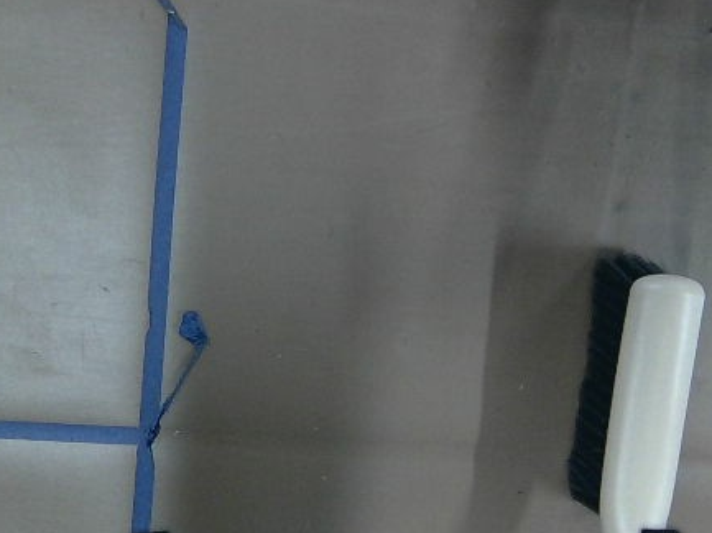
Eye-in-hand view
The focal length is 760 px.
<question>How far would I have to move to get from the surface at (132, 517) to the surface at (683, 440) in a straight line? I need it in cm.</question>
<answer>31.8</answer>
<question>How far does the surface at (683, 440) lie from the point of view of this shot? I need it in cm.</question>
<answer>44.7</answer>
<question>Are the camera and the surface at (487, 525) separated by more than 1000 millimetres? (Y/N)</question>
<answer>N</answer>
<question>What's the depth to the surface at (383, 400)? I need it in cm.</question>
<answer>42.1</answer>
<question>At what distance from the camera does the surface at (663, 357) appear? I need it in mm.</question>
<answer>378</answer>
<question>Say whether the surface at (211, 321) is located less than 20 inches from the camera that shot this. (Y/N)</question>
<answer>Y</answer>
